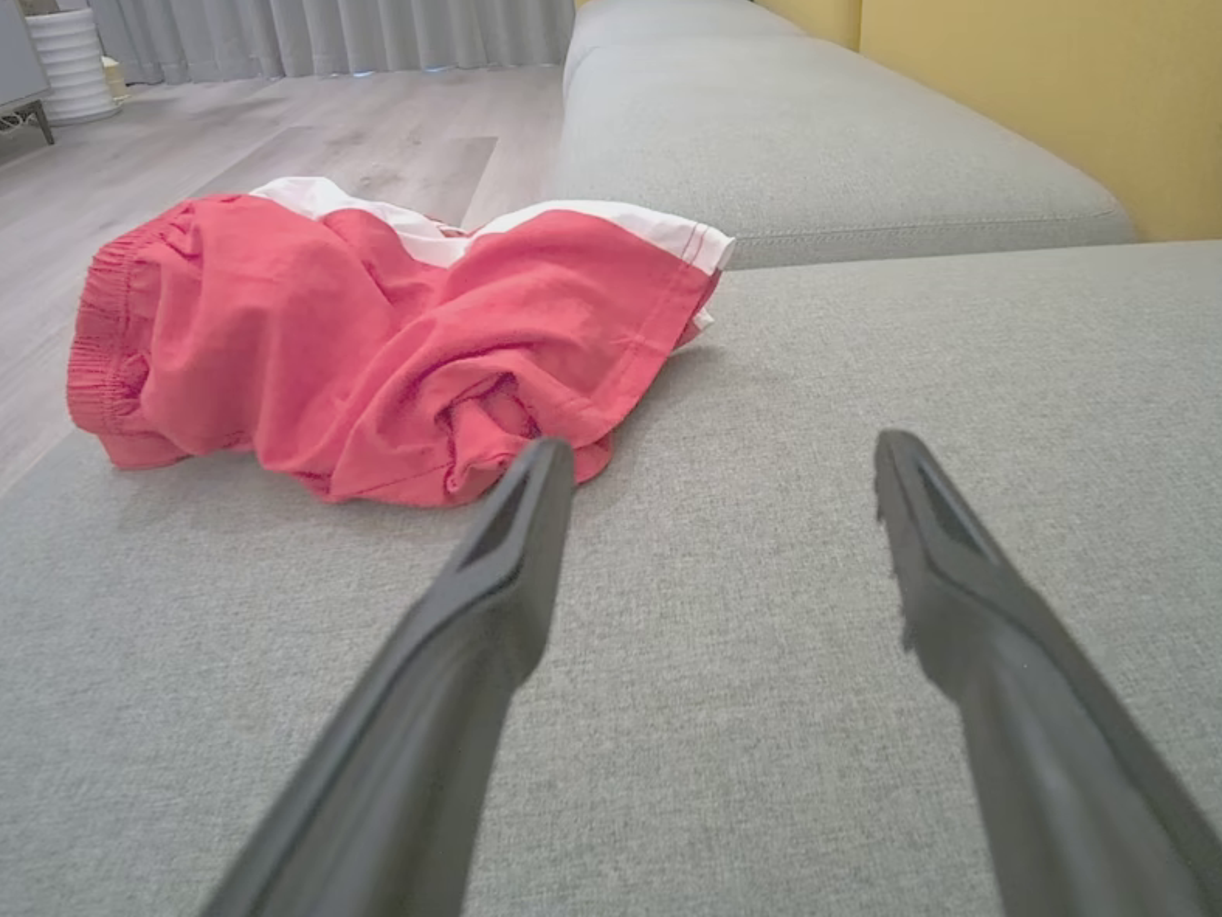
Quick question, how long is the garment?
around 23 cm
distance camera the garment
around 31 cm
